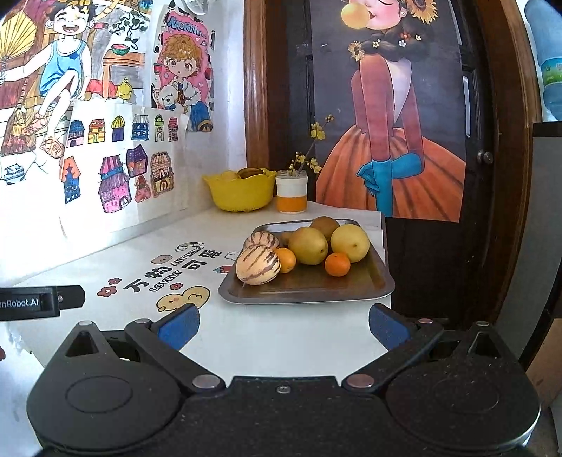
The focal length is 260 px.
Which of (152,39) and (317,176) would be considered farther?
(317,176)

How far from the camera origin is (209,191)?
2.458 ft

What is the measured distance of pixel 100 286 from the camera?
31.2 centimetres

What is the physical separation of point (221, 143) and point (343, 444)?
2.774ft

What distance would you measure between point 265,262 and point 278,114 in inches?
27.34

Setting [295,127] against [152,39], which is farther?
[295,127]

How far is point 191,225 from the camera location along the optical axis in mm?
601

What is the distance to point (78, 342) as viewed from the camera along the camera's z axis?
6.4cm

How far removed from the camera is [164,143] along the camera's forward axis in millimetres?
546

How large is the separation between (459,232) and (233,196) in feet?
2.868

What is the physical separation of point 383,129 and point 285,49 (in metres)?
0.490

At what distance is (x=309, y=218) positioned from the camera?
25.02 inches

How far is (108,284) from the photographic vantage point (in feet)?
1.048

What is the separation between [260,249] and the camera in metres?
0.318

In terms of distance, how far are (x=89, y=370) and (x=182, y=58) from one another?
742 millimetres

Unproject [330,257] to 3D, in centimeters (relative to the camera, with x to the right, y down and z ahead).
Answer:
(6.0, 1.8, 33.7)

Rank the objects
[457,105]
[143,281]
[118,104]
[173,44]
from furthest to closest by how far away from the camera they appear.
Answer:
[457,105] → [173,44] → [118,104] → [143,281]

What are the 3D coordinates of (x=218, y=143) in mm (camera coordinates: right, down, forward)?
(-206, -311, 762)

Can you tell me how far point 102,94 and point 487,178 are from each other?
1.228m

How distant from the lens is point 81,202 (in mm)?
366

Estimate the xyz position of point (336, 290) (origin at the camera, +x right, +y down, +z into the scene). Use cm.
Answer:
(6.1, 5.5, 30.0)

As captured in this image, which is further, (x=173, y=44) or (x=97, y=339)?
(x=173, y=44)

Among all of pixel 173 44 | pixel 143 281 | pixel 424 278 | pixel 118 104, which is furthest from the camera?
pixel 424 278
